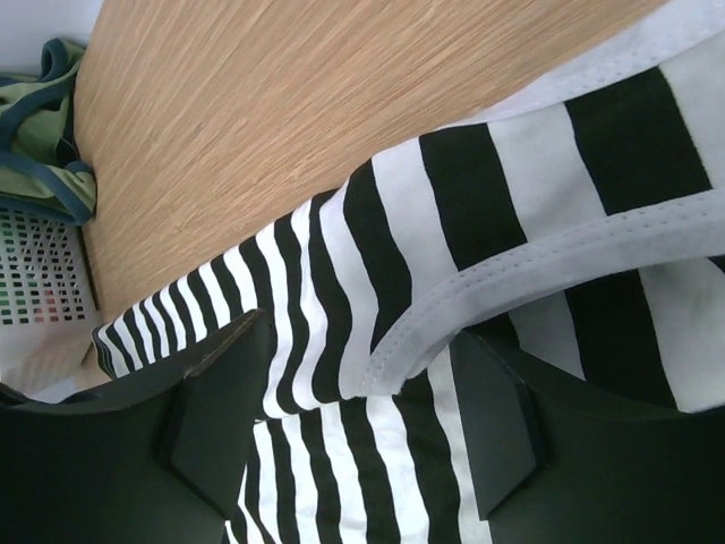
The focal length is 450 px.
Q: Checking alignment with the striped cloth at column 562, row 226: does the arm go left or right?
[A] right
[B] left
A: [A]
